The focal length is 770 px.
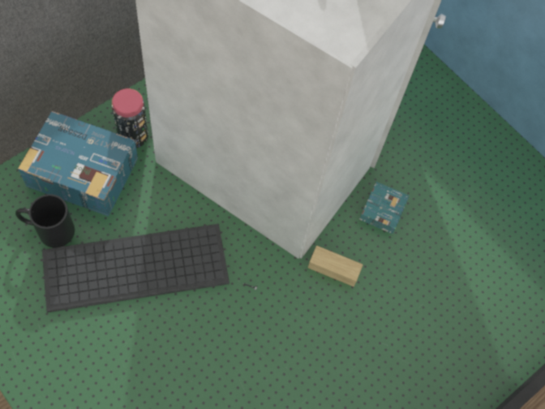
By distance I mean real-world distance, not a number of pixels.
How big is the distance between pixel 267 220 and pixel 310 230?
0.351 ft

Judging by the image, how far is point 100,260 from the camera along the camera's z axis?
152.7cm

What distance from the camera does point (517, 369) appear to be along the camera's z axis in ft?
4.958

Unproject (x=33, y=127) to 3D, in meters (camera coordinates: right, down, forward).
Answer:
(-0.656, -0.210, 2.107)

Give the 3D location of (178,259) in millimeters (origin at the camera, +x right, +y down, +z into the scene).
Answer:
(-187, 109, 1541)

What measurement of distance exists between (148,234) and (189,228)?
85 millimetres

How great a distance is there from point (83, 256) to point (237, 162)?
0.378 metres

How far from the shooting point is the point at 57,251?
1529 mm

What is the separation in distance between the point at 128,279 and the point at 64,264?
0.131 metres

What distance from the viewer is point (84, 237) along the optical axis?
5.132ft

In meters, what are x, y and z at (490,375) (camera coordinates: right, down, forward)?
(0.419, 0.329, 1.502)

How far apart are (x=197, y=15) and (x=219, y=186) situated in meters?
0.485

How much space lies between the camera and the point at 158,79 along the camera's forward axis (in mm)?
1349

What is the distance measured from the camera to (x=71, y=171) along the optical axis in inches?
60.62

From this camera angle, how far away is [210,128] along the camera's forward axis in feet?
4.504

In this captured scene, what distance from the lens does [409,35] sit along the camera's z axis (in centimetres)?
118.7

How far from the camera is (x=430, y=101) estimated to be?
1774 millimetres

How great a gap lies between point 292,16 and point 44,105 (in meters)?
1.221
